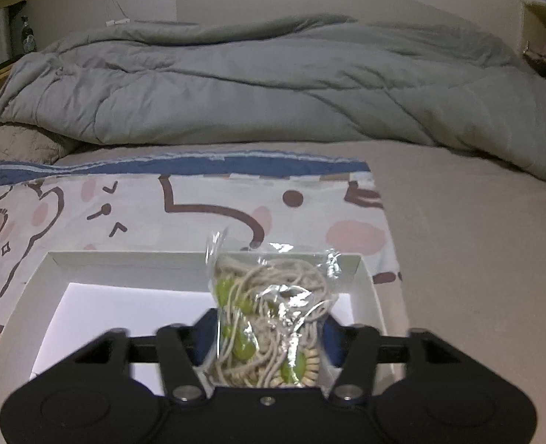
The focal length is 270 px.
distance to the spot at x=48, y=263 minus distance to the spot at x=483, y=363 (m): 0.040
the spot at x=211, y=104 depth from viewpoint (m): 0.482
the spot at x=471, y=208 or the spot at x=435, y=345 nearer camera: spot at x=435, y=345
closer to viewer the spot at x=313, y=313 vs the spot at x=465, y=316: spot at x=313, y=313
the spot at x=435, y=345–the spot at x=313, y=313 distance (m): 0.062
